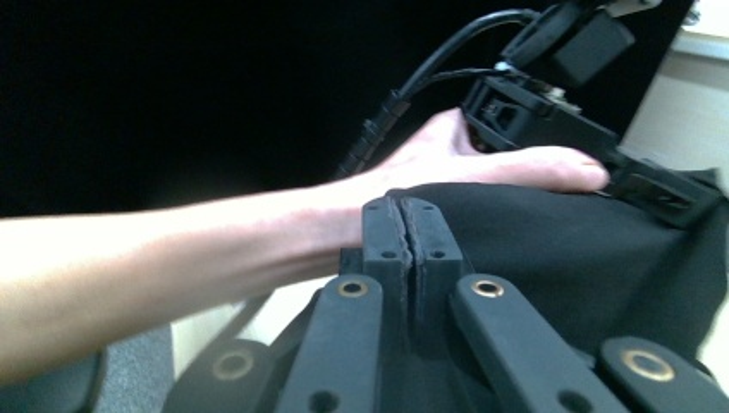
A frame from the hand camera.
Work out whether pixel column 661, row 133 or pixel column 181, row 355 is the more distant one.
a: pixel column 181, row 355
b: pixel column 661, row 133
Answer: b
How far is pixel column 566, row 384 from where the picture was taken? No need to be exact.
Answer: 5 cm
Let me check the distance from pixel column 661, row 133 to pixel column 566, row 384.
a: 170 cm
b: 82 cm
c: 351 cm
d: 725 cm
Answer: a
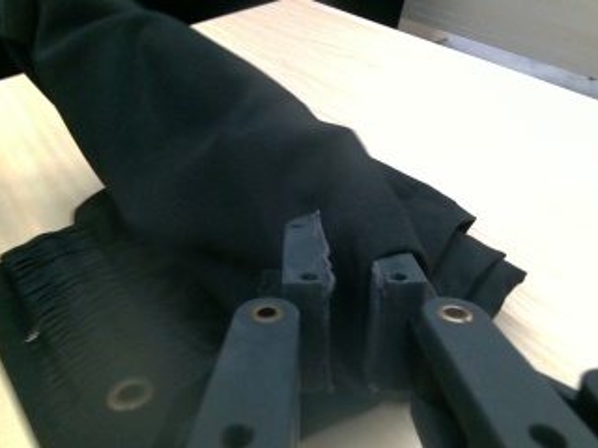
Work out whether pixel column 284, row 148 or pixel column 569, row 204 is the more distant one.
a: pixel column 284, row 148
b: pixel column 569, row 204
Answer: b
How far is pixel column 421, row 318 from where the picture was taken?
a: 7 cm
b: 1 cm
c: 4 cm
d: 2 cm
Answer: a
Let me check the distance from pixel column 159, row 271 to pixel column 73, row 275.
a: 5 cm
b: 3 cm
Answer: a
